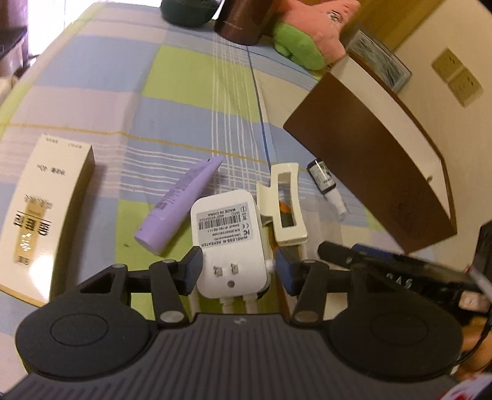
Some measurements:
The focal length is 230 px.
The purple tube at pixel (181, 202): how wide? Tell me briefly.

Just about 26 millimeters.

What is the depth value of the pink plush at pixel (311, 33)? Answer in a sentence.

That's 385 millimeters.

